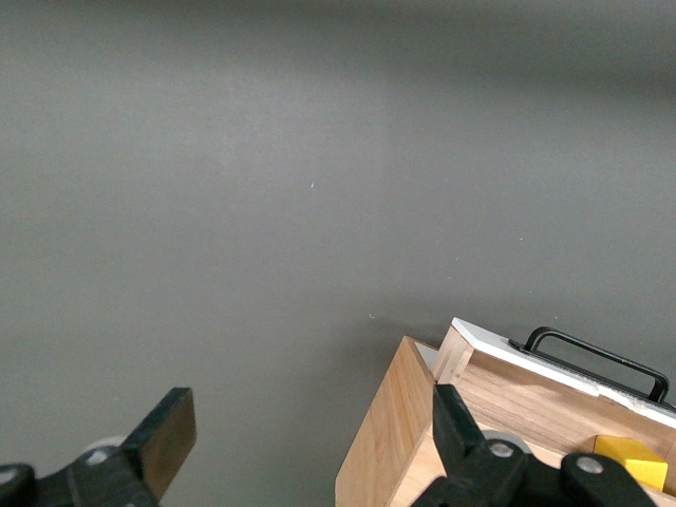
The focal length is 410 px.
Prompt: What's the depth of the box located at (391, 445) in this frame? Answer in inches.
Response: Close to 18.5 in.

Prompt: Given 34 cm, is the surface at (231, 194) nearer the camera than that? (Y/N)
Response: N.

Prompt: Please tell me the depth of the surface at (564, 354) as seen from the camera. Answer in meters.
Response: About 0.608 m from the camera.

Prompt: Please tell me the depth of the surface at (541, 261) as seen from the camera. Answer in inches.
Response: Somewhere near 23.1 in.

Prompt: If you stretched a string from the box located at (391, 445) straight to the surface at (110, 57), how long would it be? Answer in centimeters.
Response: approx 60.6 cm

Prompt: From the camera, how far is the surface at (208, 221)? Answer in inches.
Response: It's 22.4 in away.

